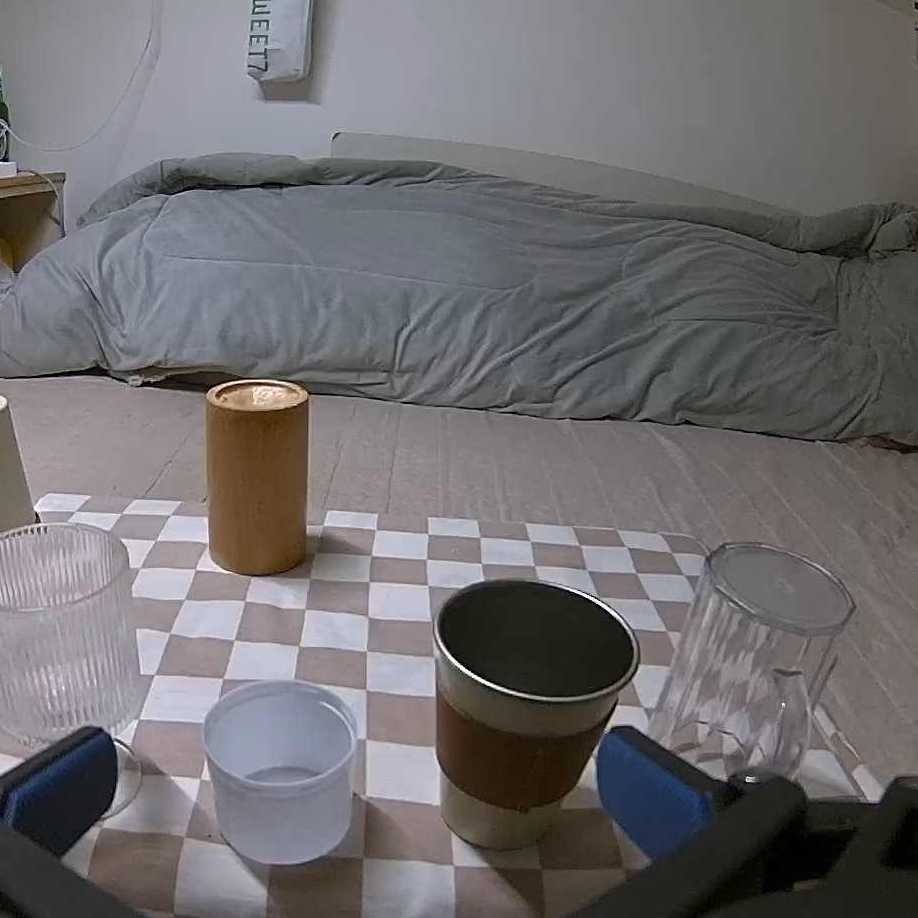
Q: Is the white plastic cup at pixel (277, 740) small enough across to fit between gripper fingers set to 100 millimetres?
(A) Yes
(B) No
A: (A)
Q: Horizontally speaking, does the white plastic cup need to move left or right to be in the middle of the image?
(A) right
(B) left
A: (A)
